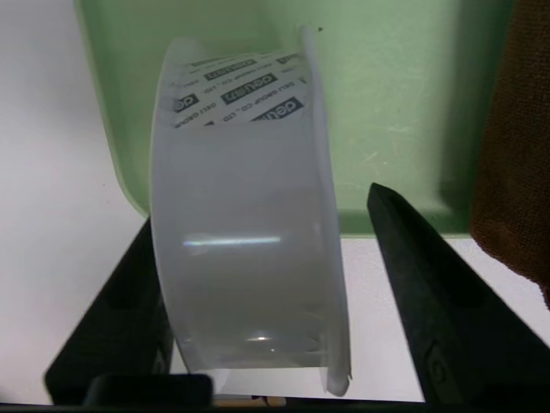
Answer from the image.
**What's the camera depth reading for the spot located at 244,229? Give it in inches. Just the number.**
2.9

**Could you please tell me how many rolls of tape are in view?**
One roll

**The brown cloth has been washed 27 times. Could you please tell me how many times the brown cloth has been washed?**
27 times

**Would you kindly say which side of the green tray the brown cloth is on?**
The brown cloth is on the right side of the green tray.

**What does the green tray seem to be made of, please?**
Plastic

